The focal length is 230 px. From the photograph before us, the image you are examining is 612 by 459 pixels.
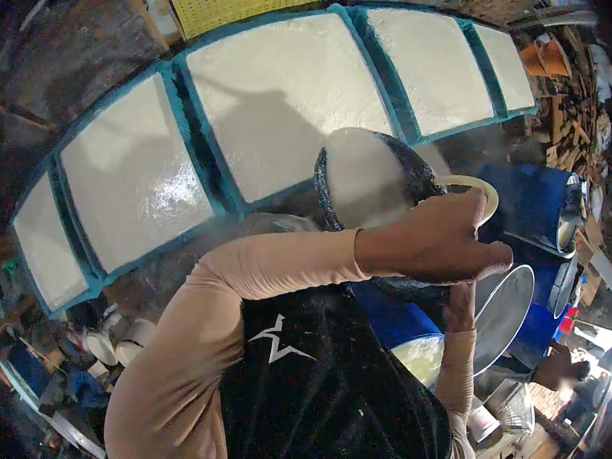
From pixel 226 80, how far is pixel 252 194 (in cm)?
31.7

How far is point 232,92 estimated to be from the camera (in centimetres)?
50.5

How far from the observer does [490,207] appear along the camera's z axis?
21.3 cm

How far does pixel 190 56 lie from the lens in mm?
446

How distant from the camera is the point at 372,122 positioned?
591 mm

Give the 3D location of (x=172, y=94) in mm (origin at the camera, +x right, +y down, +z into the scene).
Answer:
(-354, -357, 468)

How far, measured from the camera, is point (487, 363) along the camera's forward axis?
50.41 inches

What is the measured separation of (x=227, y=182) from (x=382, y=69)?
556mm

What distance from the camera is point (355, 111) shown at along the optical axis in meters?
0.576

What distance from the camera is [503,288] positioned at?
45.93 inches

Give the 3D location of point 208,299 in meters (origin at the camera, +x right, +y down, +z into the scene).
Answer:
(-0.097, 0.069, 0.210)

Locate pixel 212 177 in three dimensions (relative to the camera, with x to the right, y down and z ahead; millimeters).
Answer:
(-237, -132, 549)

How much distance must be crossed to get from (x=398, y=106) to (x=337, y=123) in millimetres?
206

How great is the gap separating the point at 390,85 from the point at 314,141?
0.304 metres

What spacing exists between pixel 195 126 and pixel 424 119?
0.665 metres

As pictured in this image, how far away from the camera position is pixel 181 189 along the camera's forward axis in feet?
1.803

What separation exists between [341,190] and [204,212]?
1.171 feet

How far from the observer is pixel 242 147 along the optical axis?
54.4cm
